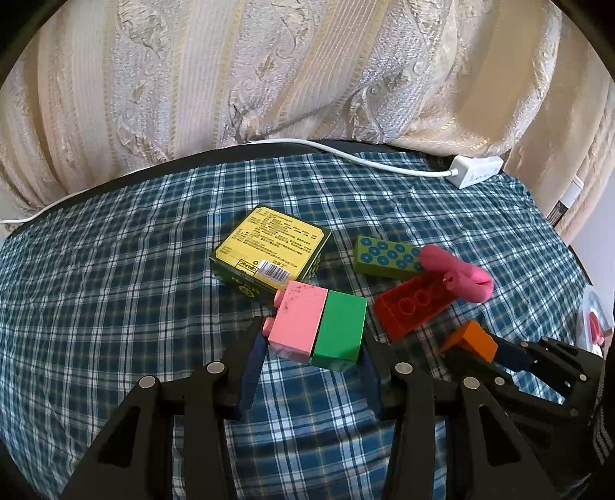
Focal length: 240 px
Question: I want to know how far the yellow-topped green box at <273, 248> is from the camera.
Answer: 15.6 centimeters.

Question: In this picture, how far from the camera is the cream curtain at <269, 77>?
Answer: 22.0 centimeters.

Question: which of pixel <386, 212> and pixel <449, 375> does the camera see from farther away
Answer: Pixel <386, 212>.

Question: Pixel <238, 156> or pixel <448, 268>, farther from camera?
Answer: Pixel <238, 156>.

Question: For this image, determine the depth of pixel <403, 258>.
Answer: 18.0 centimeters.

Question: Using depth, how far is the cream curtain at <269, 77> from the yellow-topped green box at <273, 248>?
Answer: 22.3 centimeters.

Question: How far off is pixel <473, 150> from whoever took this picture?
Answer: 25.5 centimeters.

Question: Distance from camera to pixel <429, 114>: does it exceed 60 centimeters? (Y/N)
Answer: N.

